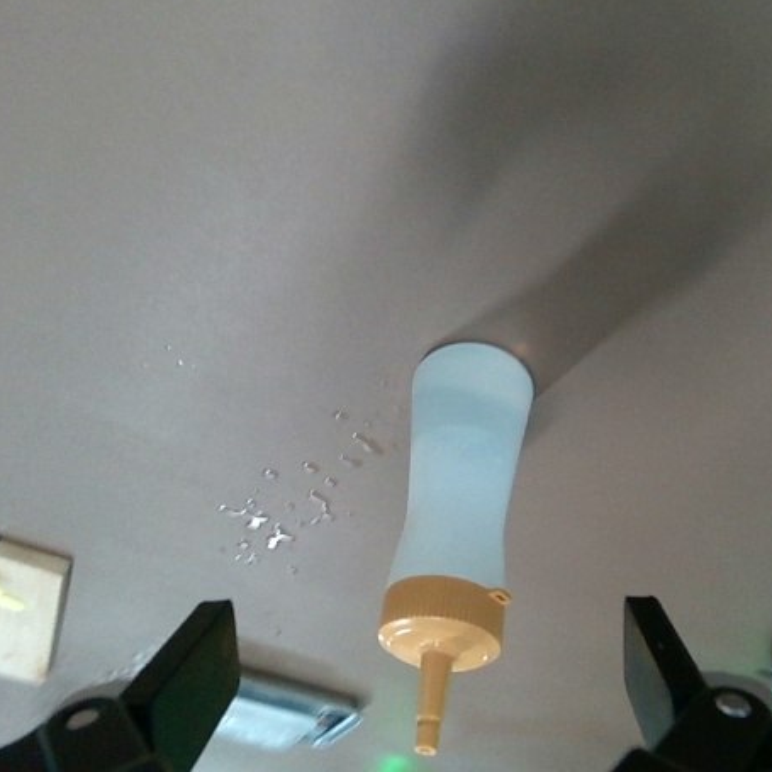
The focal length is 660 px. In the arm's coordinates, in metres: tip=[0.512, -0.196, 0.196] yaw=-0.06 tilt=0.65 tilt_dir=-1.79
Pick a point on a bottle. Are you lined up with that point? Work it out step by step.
Bottle: pixel (464, 467)
Going straight down, the gripper lands at: (498, 204)
Gap right in the image ~ -0.008 m
Gap up in the image ~ -0.100 m
Image right, in the arm's axes = (cos(yaw), sin(yaw)) = (cos(-0.06), sin(-0.06)) = (0.998, -0.060)
Image up, in the arm's axes = (-sin(yaw), cos(yaw)) = (0.060, 0.998)
Move = gap right * image right + gap up * image up = -0.008 * (0.998, -0.060) + (-0.100) * (0.060, 0.998) = (-0.014, -0.099) m
New position = tip + move = (0.512, -0.196) + (-0.014, -0.099) = (0.498, -0.295) m
Distance to move = sqrt((-0.014)**2 + (-0.099)**2) = 0.100 m
Lined up (within 0.02 m)? 0.100 >= 0.02, so no
